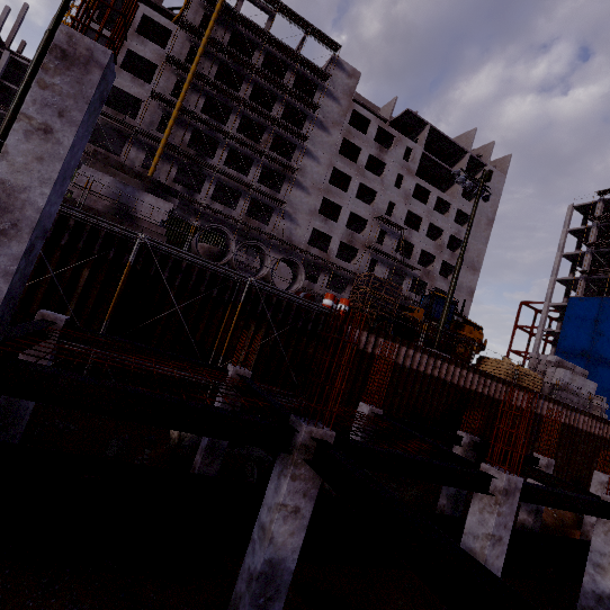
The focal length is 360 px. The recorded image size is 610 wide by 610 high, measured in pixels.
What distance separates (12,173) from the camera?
4.15 m

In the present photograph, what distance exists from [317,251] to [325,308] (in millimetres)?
28021

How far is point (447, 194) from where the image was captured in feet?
176

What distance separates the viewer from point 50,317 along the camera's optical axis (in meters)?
8.50

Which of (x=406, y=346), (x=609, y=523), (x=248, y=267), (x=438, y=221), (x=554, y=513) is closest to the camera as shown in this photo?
(x=609, y=523)

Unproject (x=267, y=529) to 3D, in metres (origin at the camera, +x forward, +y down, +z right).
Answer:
(5.81, 3.58, -0.60)

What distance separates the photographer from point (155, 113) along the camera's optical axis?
1377 inches

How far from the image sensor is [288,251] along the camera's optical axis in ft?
136

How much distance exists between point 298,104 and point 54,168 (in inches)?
1688

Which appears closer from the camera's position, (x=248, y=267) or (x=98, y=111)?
(x=98, y=111)

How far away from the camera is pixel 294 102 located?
135 feet

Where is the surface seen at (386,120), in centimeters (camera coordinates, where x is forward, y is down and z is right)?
(5140, -2641, 1167)

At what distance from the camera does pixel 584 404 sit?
86.0 feet

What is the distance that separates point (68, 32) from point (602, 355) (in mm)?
57005

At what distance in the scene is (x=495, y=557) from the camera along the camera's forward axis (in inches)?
308

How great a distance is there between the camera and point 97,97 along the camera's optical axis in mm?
4639

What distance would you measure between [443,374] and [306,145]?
30428 millimetres

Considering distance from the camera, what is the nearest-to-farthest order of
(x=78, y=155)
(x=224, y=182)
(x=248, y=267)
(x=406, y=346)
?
(x=78, y=155)
(x=406, y=346)
(x=224, y=182)
(x=248, y=267)

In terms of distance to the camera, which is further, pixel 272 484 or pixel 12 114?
pixel 12 114

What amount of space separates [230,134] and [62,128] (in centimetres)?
3577

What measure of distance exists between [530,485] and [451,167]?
55.5m

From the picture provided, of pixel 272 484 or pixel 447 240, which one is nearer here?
pixel 272 484

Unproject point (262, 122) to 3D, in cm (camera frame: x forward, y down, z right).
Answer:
(3955, -2039, -470)
